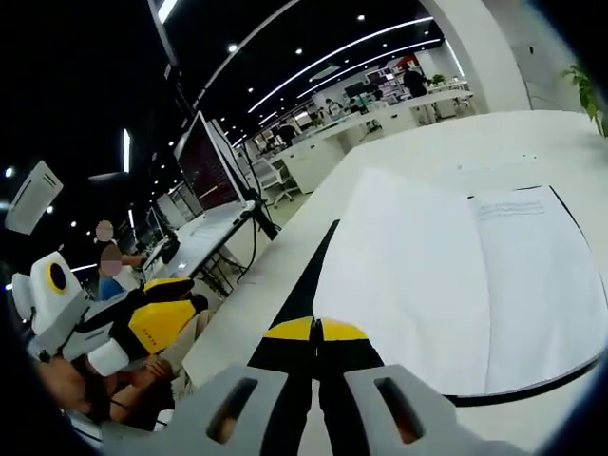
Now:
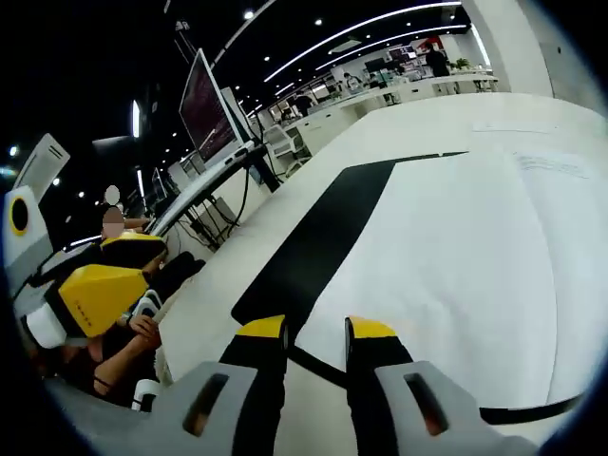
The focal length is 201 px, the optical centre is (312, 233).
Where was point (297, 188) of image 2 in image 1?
[295, 239]
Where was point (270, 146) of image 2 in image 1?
[258, 181]
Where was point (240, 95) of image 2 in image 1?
[226, 126]
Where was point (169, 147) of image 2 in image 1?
[158, 179]
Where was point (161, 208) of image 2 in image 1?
[168, 253]
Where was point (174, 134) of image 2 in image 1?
[162, 166]
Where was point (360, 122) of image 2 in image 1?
[345, 160]
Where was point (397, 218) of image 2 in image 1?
[378, 273]
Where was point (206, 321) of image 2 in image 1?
[236, 358]
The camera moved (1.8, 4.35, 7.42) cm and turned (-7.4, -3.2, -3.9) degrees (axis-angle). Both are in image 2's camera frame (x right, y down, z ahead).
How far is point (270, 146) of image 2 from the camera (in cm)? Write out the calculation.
In image 1: (258, 181)
Lens distortion: too large to triangulate
Depth by eye ≈ 308.9 cm
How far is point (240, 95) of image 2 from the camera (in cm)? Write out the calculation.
In image 1: (226, 126)
Lens distortion: too large to triangulate
Depth by eye ≈ 437.9 cm
